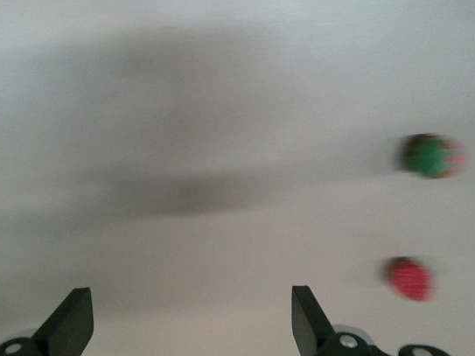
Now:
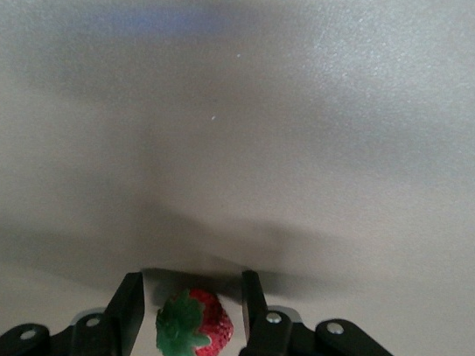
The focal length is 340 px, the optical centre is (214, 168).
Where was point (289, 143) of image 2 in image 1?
[470, 19]
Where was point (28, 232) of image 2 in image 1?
[316, 144]
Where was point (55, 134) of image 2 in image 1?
[325, 75]
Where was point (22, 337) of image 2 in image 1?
on the gripper
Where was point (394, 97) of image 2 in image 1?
out of view
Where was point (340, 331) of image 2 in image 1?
on the gripper
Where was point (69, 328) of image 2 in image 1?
on the gripper
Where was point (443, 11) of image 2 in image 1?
out of view
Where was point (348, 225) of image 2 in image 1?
out of view
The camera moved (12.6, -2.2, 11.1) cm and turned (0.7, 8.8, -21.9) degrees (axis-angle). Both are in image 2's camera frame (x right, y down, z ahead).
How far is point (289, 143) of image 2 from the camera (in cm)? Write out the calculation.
Same point in image 1: (470, 19)
Lens distortion: small
Without the rotation = (470, 19) rotated by (-0.7, -8.8, 21.9) degrees = (427, 124)
Disparity in x = 427 − 289 = 138 px
Pixels from centre = 427 − 214 = 213 px
Depth = (focal length × move right − pixels from centre × move ahead) / disparity = (340 × 12.6 − 213 × 11.1) / 138 = (4284 − 2364.3) / 138 = 1919.7 / 138 = 13.9 cm
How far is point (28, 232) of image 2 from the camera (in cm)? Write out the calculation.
Same point in image 1: (316, 144)
Lens distortion: small
Without the rotation = (316, 144) rotated by (-0.7, -8.8, 21.9) degrees = (263, 178)
Disparity in x = 263 − 28 = 235 px
Pixels from centre = 263 − 214 = 49 px
Depth = (focal length × move right − pixels from centre × move ahead) / disparity = (340 × 12.6 − 49 × 11.1) / 235 = (4284 − 543.9) / 235 = 3740.1 / 235 = 15.9 cm
